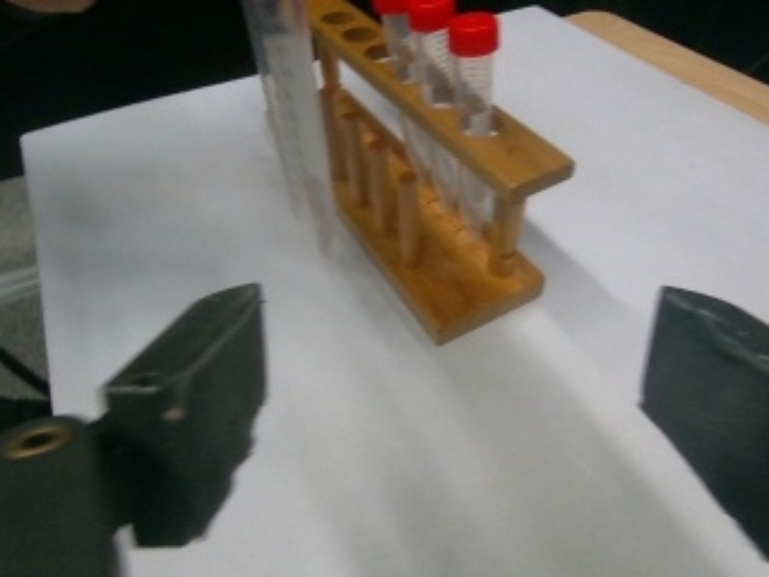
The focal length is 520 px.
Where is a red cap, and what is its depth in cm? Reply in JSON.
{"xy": [472, 27], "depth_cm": 20.4}
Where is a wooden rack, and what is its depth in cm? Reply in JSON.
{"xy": [457, 270], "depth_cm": 27.7}
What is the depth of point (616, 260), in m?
0.301
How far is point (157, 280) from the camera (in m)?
0.298
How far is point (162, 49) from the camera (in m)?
1.013
